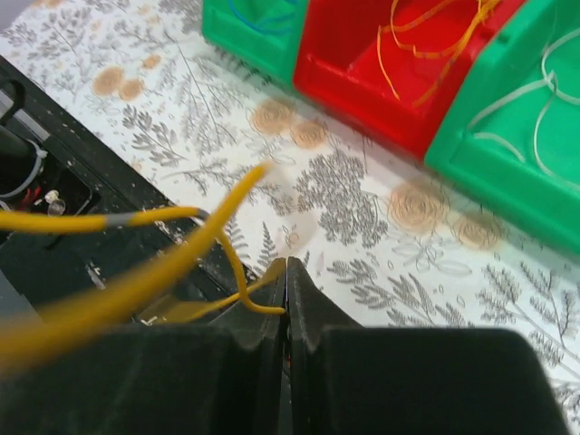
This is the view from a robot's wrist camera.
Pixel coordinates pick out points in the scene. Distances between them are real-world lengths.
The straight-line distance between the spot at (495, 232) and the spot at (437, 93) is 0.10 meters.
The depth of the spot at (495, 232) is 0.23 meters.
The depth at the spot at (449, 43) is 0.29 meters.
From the camera's viewpoint, the closer of the spot at (437, 93) and the spot at (389, 72) is the spot at (437, 93).
As for the spot at (208, 254) and the spot at (82, 196), the farther away is the spot at (82, 196).
The spot at (449, 43) and the spot at (82, 196) sit about 0.35 meters from each other.
The camera is separated from the spot at (414, 81) by 0.28 meters.
